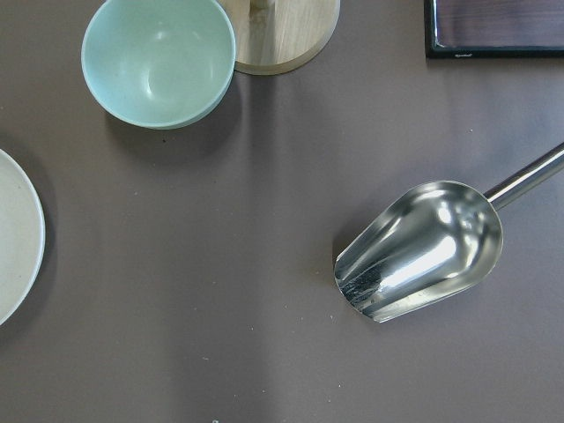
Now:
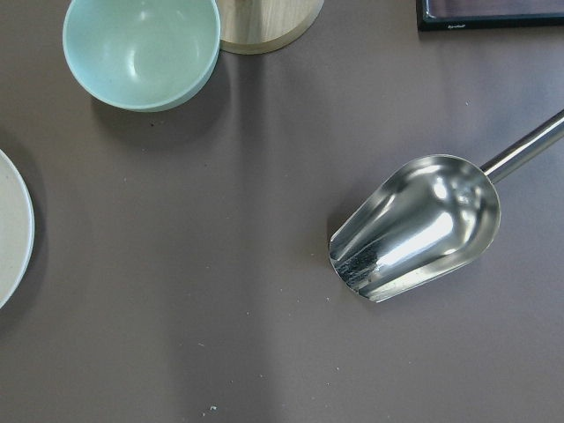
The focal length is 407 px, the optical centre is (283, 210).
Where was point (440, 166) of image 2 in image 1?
[444, 192]
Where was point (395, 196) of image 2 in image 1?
[400, 218]
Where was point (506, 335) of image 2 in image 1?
[505, 358]
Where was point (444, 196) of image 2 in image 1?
[448, 221]
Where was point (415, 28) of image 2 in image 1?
[423, 55]
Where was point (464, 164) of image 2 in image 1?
[468, 190]
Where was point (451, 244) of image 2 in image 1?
[454, 268]
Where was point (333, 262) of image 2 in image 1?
[338, 281]
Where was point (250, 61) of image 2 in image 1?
[262, 82]
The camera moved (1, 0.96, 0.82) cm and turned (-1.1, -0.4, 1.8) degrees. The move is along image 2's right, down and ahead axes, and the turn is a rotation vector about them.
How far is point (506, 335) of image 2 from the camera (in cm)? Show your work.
Match in image 1: (505, 358)
Lens distortion: small
With the camera's turn undone = (505, 358) rotated by (1.1, 0.4, -1.8) degrees = (512, 343)
Shift in y = 343 − 335 = 8 px, too small to triangulate
Depth by eye ≈ 36.6 cm
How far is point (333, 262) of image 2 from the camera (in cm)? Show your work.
Match in image 1: (338, 281)
Lens distortion: small
With the camera's turn undone = (338, 281) rotated by (1.1, 0.4, -1.8) degrees = (343, 271)
Shift in x = 343 − 333 = 10 px
Pixels from centre = 343 − 283 = 60 px
Depth = (focal length × move right − pixels from centre × move ahead) / shift = (407 × 1 − 60 × 0.82) / 10 = (407 − 49.2) / 10 = 357.8 / 10 = 35.8 cm
